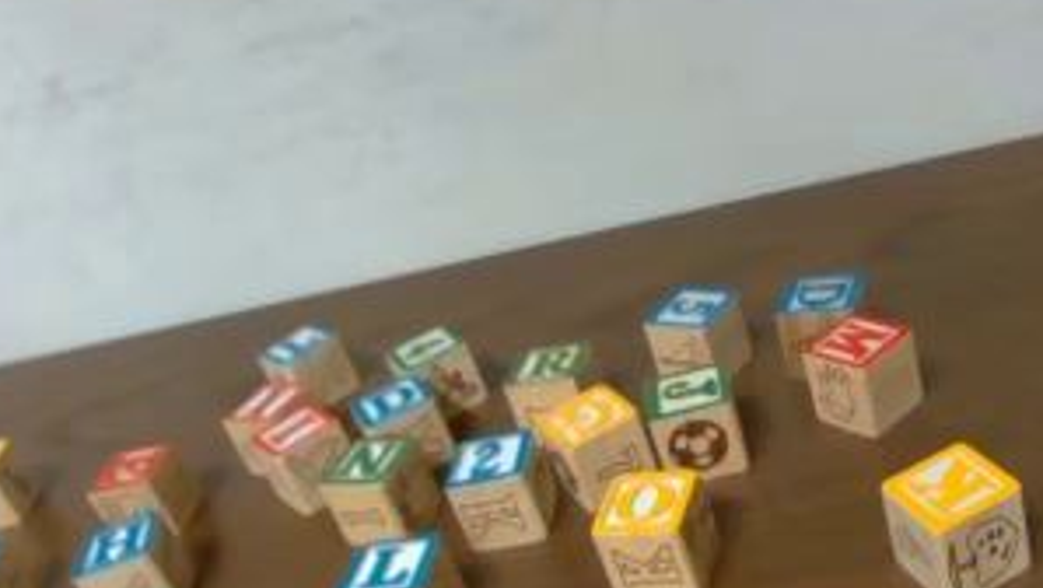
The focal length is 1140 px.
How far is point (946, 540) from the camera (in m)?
0.319
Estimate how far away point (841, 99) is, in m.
0.588
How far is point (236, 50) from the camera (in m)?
0.595
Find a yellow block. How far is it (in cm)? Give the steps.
Position in the image: (946, 484)
Edge pixels: (908, 510), (993, 463)
Apparent size = √((993 - 908)² + (510 - 463)²) = 97 px
Actual size ≈ 3.0 cm
Distance = focal length × actual size / apparent size = 1140 × 3.0 / 97 = 35.3 cm
